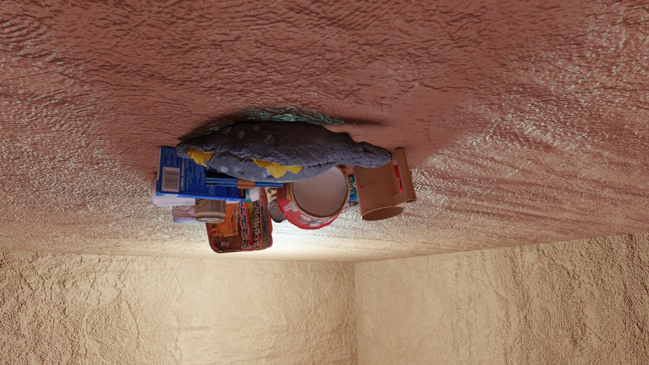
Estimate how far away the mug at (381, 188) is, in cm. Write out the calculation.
Edges: (402, 148), (363, 219)
Actual size across the line of sight ≈ 15.3 cm
Size in the image = √((402 − 363)² + (219 − 148)²) = 81 px
Focal length ≈ 470 px
Depth = focal length × actual size / size in the image = 470 × 15.3 / 81 = 88.8 cm
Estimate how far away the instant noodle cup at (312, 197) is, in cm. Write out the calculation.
Edges: (279, 208), (349, 185)
Actual size across the line of sight ≈ 13.7 cm
Size in the image = √((349 − 279)² + (208 − 185)²) = 74 px
Depth = focal length × actual size / size in the image = 470 × 13.7 / 74 = 87.0 cm
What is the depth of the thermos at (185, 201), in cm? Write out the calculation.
Edges: (150, 186), (259, 198)
Actual size across the line of sight ≈ 23.4 cm
Size in the image = √((259 − 150)² + (198 − 186)²) = 110 px
Depth = focal length × actual size / size in the image = 470 × 23.4 / 110 = 100.0 cm
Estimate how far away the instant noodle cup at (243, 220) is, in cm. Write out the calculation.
Edges: (205, 224), (271, 223)
Actual size across the line of sight ≈ 15.5 cm
Size in the image = √((271 − 205)² + (224 − 223)²) = 66 px
Depth = focal length × actual size / size in the image = 470 × 15.5 / 66 = 110.4 cm
